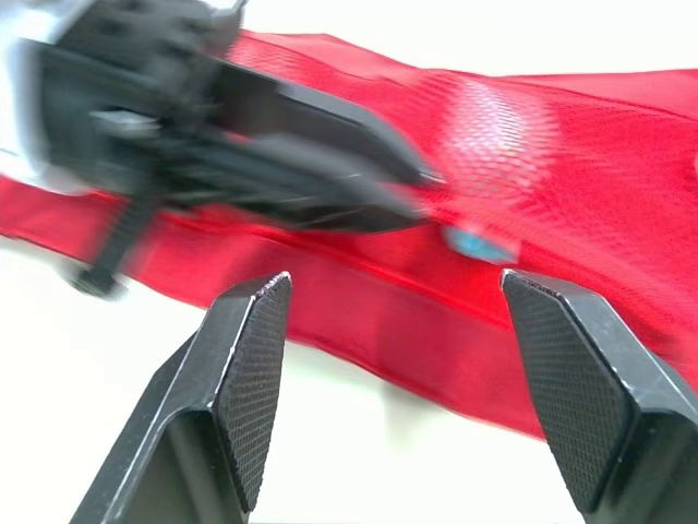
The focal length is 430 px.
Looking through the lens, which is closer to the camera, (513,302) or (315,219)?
(513,302)

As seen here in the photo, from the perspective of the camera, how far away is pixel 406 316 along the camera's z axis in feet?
0.51

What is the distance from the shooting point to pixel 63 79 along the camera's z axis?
98mm

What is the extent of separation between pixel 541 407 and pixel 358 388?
7.7 cm

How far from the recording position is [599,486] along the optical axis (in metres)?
0.06

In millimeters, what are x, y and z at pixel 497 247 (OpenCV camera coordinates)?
(50, -4, 142)

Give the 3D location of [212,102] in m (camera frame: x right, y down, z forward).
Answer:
(-0.041, -0.047, 0.127)

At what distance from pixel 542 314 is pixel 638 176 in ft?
0.37

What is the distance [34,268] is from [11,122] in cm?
11.2

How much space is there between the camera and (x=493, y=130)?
0.17 m

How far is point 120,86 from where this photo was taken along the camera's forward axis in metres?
0.10

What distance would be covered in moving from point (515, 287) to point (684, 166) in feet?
0.39

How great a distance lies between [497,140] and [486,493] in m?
0.12

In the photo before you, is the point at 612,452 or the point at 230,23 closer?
the point at 612,452

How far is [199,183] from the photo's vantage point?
0.12 m

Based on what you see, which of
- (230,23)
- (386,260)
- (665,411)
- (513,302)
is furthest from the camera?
(386,260)

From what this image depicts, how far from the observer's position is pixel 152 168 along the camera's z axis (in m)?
0.11

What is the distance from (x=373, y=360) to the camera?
0.15 meters

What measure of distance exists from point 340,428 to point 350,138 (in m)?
0.09

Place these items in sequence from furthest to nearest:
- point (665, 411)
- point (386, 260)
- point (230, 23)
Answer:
point (386, 260) → point (230, 23) → point (665, 411)

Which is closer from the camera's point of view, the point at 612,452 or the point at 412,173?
the point at 612,452

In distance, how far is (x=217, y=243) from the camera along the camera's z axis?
0.584 ft

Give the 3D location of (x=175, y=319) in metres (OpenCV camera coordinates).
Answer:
(-0.071, 0.024, 0.171)
